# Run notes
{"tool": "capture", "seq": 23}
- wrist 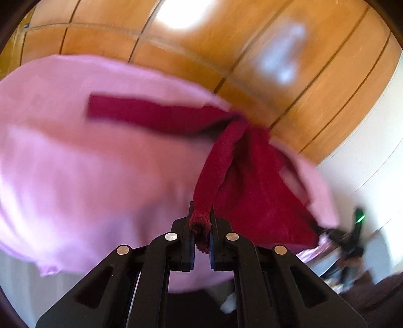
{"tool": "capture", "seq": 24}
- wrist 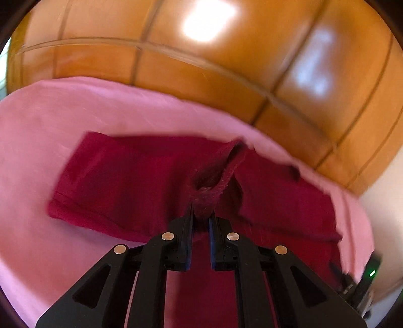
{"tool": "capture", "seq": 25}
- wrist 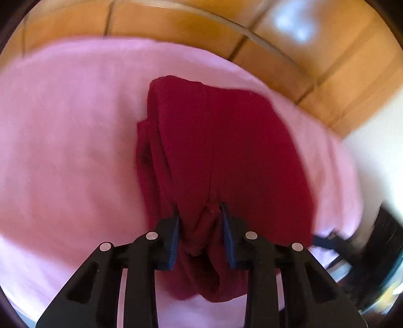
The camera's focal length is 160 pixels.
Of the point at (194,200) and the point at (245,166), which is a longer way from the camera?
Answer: The point at (245,166) lies farther out.
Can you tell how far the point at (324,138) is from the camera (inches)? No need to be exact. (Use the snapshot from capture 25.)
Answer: It's roughly 22 in from the lens.
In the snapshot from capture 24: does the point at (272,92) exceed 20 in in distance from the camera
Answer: no
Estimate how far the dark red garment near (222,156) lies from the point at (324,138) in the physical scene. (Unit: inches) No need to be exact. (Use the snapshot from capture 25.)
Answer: Roughly 29 in in a straight line.
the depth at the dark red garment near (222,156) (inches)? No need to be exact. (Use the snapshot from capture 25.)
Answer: Maybe 5 in.
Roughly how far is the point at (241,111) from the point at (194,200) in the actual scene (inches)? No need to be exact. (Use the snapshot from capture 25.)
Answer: I'd say 5 in.
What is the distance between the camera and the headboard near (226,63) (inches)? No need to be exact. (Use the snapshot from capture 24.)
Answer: Maybe 13 in.
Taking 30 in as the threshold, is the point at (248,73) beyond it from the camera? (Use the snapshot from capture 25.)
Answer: no
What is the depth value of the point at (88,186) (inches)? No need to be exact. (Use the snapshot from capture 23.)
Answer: 6 in from the camera.
